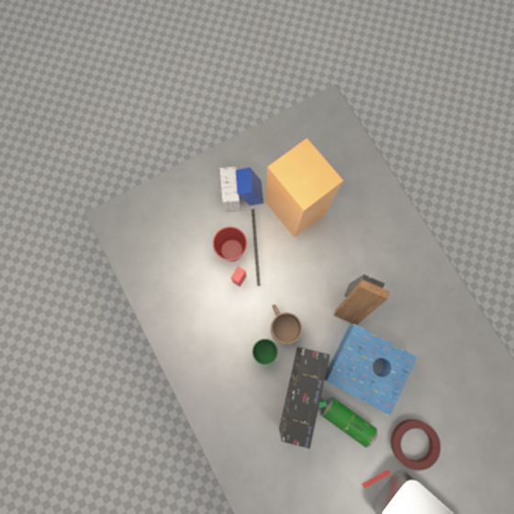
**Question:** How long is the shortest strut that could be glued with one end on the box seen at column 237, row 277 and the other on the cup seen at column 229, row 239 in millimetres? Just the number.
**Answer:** 18

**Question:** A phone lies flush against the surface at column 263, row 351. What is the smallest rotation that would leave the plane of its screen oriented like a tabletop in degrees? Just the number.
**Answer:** 1

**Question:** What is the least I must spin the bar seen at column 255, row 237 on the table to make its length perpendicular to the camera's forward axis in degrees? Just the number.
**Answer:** 86

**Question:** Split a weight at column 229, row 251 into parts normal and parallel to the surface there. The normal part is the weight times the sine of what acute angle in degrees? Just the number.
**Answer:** 89

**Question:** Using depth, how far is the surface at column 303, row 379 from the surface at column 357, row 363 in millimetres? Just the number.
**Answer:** 161

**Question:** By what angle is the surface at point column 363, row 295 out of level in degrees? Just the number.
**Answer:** 76

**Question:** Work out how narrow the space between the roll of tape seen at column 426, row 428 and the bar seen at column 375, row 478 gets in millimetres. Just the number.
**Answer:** 32

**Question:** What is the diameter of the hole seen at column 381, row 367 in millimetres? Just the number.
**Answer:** 45

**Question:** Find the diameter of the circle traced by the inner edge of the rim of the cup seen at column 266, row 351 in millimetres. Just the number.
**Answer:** 59

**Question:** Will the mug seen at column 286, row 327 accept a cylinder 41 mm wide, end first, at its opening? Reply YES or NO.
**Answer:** YES

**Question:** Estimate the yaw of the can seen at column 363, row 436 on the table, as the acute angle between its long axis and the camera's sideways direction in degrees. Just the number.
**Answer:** 35

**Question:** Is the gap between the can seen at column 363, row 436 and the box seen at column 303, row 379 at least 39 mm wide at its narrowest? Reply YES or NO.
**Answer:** NO

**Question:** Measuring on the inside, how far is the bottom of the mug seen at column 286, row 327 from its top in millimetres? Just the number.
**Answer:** 62

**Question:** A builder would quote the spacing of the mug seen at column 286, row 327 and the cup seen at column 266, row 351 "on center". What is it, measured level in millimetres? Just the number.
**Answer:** 76

